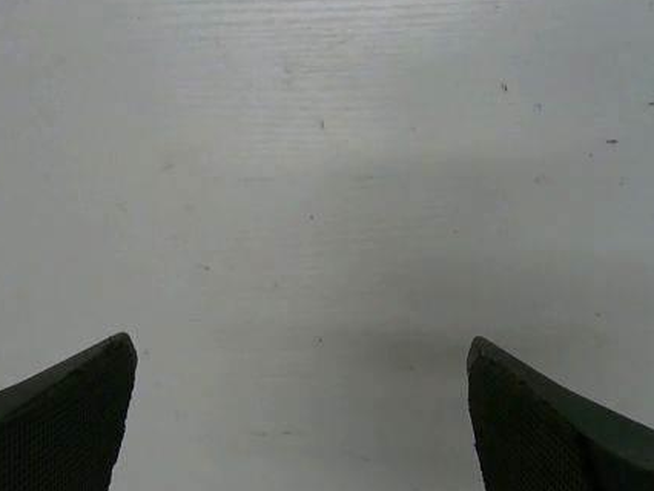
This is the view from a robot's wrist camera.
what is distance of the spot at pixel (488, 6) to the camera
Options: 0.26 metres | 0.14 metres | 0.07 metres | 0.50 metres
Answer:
0.26 metres
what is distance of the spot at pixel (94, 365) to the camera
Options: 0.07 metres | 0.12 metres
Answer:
0.12 metres
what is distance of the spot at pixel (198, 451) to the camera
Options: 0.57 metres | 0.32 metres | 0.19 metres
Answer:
0.32 metres
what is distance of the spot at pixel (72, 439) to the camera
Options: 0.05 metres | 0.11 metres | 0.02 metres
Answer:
0.11 metres
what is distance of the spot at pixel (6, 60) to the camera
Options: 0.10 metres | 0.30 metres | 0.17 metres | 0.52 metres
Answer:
0.30 metres
